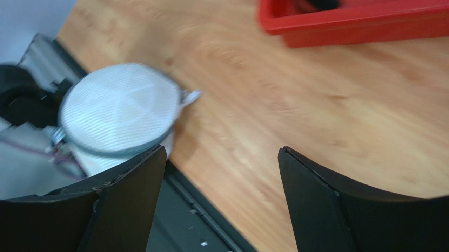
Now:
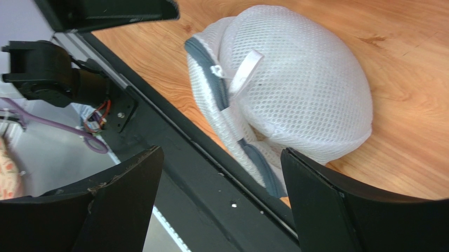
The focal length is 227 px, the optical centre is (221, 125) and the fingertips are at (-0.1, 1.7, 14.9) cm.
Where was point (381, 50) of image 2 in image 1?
[343, 108]
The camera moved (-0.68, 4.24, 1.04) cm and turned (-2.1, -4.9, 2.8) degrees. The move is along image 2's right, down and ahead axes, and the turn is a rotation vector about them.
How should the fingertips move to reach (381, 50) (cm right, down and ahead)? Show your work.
Same point in image 1: (343, 108)
Lens distortion: small
Corrected for the turn = (343, 108) rotated by (2.1, 4.9, -2.8) degrees = (369, 92)
Disparity in y = 92 - 50 = 42 px
Pixels from centre = 92 - 125 = -33 px
Depth = (focal length * move down - pixels from centre * move ahead) / disparity = (227 * 4.24 - (-33) * 1.04) / 42 = (962.48 - (-34.32)) / 42 = 996.8 / 42 = 23.7 cm
Right of the camera ≈ 16.9 cm
Down from the camera ≈ -7.9 cm
Offset = (right, down, depth) - fingertips = (16.9, -7.9, 23.7) - (-0.1, 1.7, 14.9) = (17.0, -9.6, 8.8) cm
Is that point where the fingertips would close? no
